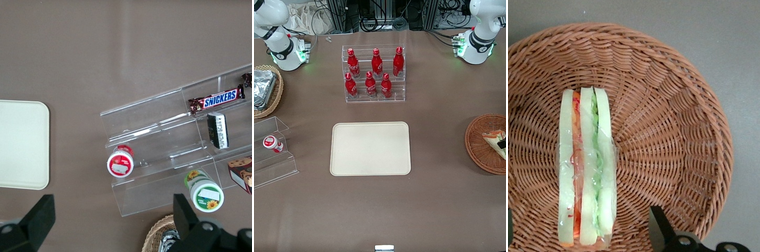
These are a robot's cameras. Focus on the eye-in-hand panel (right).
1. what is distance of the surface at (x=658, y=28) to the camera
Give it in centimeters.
26.9 centimeters
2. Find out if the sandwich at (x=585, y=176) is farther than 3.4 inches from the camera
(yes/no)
yes
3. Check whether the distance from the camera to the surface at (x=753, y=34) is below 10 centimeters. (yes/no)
no
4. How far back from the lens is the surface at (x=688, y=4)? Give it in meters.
0.265 meters
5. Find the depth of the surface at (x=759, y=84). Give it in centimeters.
28.6 centimeters
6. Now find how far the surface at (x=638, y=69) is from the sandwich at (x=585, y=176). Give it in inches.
4.9 inches
